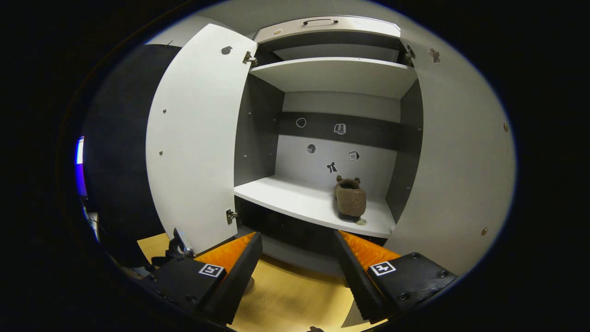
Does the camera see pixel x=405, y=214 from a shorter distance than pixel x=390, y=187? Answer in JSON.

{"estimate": true}

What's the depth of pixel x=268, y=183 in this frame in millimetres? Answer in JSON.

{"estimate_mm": 550}

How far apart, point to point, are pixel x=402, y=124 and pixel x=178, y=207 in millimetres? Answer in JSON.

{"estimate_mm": 742}

